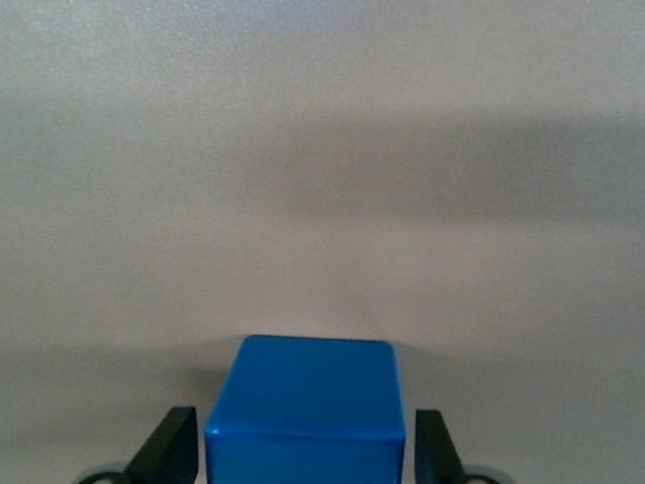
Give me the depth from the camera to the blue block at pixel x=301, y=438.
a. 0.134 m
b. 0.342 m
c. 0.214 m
a. 0.134 m
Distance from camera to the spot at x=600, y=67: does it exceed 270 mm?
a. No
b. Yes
a. No
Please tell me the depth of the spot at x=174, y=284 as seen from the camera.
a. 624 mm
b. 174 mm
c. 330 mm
b. 174 mm
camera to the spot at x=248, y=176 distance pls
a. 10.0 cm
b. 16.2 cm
b. 16.2 cm
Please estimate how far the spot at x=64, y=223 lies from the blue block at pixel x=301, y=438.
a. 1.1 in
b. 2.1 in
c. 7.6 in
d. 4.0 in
d. 4.0 in
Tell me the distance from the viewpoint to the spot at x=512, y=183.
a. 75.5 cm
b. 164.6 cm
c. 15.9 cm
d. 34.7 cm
c. 15.9 cm
